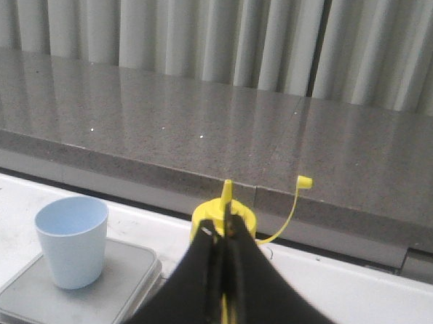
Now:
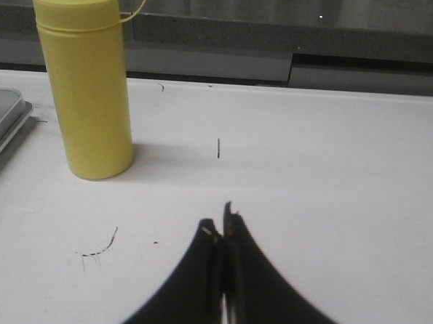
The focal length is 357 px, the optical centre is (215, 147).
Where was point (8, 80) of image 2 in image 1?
[145, 222]
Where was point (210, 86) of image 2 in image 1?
[318, 259]
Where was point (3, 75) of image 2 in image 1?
[141, 215]
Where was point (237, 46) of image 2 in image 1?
[350, 230]
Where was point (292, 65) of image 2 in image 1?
[408, 255]
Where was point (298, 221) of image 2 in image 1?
out of view
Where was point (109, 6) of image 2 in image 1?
hidden
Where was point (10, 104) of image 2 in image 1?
[148, 265]
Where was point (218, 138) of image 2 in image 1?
out of view
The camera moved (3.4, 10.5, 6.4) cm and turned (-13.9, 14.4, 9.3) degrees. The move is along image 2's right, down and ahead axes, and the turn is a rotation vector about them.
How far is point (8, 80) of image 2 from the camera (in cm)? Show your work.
Match in image 1: (145, 222)
Lens distortion: small
Corrected for the turn = (145, 222) rotated by (13.9, -14.4, -9.3) degrees = (55, 155)
Shift in y = 155 - 80 = 75 px
Pixels from centre = 155 - 147 = 8 px
Depth = (focal length * move down - pixels from centre * move ahead) / shift = (357 * 10.5 - 8 * 6.4) / 75 = (3748.5 - 51.2) / 75 = 3697.3 / 75 = 49.3 cm
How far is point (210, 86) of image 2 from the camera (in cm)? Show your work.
Match in image 1: (318, 259)
Lens distortion: small
Corrected for the turn = (318, 259) rotated by (13.9, -14.4, -9.3) degrees = (232, 157)
Shift in y = 157 - 86 = 71 px
Pixels from centre = 157 - 147 = 10 px
Depth = (focal length * move down - pixels from centre * move ahead) / shift = (357 * 10.5 - 10 * 6.4) / 71 = (3748.5 - 64) / 71 = 3684.5 / 71 = 51.9 cm
